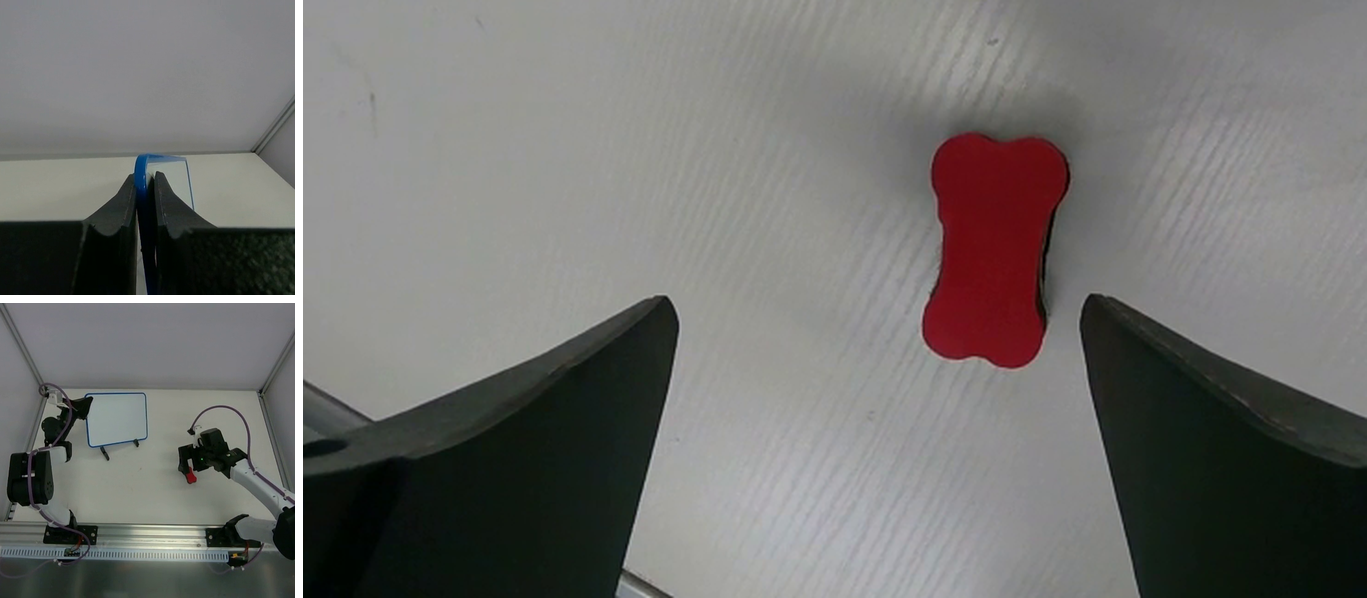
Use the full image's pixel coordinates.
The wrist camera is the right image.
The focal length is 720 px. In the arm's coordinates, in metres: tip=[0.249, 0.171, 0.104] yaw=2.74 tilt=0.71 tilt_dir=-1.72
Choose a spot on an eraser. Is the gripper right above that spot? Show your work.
Eraser: at (993, 250)
Where the gripper would land: (938, 228)
Error right in the picture ≈ 0.020 m
Error up in the picture ≈ -0.003 m
Picture right, in the arm's axes = (cos(yaw), sin(yaw)) = (cos(2.74), sin(2.74)) = (-0.920, 0.391)
Picture up, in the arm's axes = (-sin(yaw), cos(yaw)) = (-0.391, -0.920)
Move = error right · picture right + error up · picture up = 0.020 · (-0.920, 0.391) + (-0.003) · (-0.391, -0.920) = (-0.017, 0.011) m
New position = tip + move = (0.249, 0.171) + (-0.017, 0.011) = (0.232, 0.182) m
Length of the move = √((-0.017)² + 0.011²) = 0.02025 m
Lined up (within 0.02 m)? 0.02025 ≥ 0.02, so no
